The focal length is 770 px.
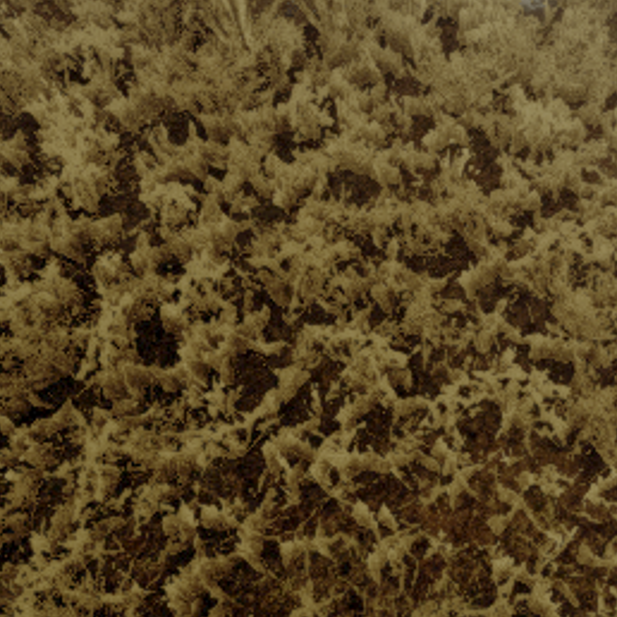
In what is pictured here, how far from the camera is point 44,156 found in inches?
260

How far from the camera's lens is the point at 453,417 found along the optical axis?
468 centimetres

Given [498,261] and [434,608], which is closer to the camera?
[434,608]

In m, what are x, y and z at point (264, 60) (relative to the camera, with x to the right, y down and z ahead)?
(-0.35, -2.04, 6.30)

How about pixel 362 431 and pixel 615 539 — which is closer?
pixel 615 539

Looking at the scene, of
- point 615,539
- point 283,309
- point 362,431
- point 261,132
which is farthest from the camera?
point 261,132

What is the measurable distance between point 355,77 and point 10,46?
2.72m

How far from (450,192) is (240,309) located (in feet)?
5.67

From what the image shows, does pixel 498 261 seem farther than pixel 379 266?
No

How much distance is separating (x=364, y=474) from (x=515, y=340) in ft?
4.32

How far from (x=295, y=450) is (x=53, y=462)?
1477 millimetres

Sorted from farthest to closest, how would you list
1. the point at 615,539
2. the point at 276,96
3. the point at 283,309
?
1. the point at 276,96
2. the point at 283,309
3. the point at 615,539

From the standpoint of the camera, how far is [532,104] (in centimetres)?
553

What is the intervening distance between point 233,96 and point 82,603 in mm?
3690

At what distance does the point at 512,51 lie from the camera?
585cm

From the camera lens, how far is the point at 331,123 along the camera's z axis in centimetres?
594

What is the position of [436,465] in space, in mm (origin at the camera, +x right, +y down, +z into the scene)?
(790, 916, 4701)

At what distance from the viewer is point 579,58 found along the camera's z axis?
20.2 ft

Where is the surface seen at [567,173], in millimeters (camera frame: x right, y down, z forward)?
(1972, -1024, 5516)

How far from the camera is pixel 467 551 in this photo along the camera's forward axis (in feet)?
15.6

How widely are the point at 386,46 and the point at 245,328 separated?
2920mm

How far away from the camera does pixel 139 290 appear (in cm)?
574

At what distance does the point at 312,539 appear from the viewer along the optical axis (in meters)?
4.97
